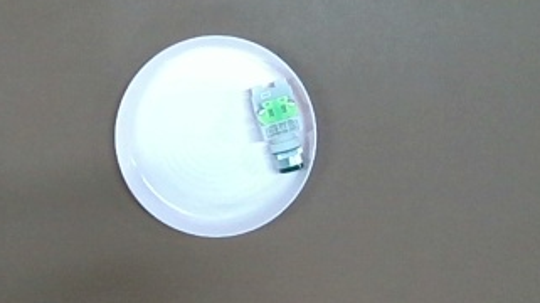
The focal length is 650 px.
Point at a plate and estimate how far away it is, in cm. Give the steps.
Position in the image: (197, 159)
Edge pixels: (115, 136), (315, 136)
Size in the image = 315 - 115 = 200 px
True size ≈ 18.3 cm
Distance = focal length × true size / size in the image = 650 × 18.3 / 200 = 59.5 cm
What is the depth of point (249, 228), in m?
0.613
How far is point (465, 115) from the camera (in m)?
0.603
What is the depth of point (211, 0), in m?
0.589
